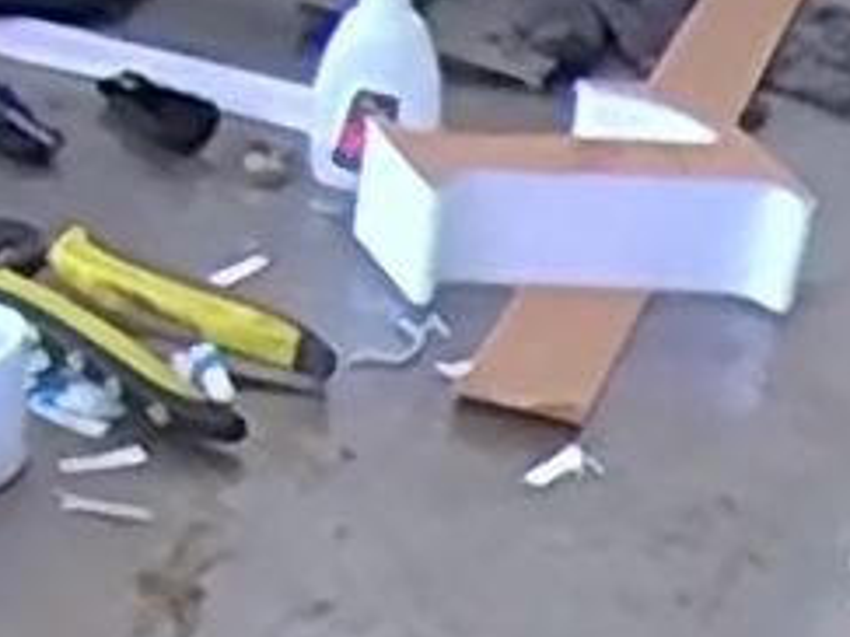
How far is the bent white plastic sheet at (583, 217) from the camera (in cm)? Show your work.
Edge pixels: (353, 211), (809, 226)
Physical span ≈ 14.8 cm
Apparent span = √((809 - 353)² + (226 - 211)²) = 456 px
Focal length ≈ 2320 px
Depth = focal length · physical span / apparent span = 2320 · 14.8 / 456 = 75.3 cm
